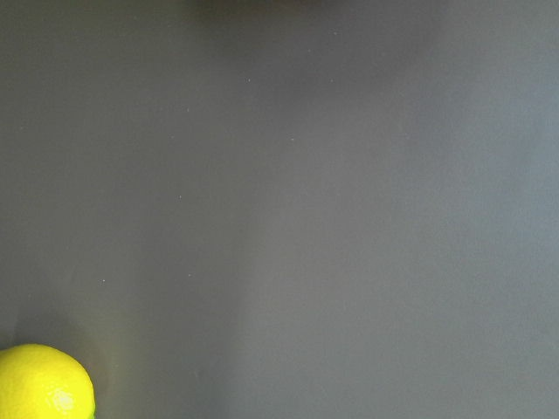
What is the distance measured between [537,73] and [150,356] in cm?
38.8

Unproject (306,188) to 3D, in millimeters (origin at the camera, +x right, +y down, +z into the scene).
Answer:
(21, -16, 326)

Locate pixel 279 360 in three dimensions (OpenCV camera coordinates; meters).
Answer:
(-0.001, 0.127, 0.337)

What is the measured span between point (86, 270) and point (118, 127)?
0.121 m

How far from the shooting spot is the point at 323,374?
337 millimetres

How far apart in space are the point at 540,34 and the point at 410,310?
0.787 ft

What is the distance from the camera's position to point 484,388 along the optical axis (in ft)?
1.094

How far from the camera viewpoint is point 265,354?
0.337 metres

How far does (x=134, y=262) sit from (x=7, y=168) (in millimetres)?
130

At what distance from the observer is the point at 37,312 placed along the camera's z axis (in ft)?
1.117

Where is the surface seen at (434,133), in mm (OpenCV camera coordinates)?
(122, -60, 320)

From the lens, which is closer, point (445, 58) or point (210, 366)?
point (445, 58)

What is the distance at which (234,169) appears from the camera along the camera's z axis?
0.327m

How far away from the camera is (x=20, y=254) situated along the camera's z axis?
337 mm

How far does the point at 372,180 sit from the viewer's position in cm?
32.4

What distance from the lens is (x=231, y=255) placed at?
0.332 m

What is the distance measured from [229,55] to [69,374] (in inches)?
10.93

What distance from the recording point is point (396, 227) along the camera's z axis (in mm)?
326

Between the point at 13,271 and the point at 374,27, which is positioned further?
the point at 13,271

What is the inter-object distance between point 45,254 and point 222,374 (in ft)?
0.586
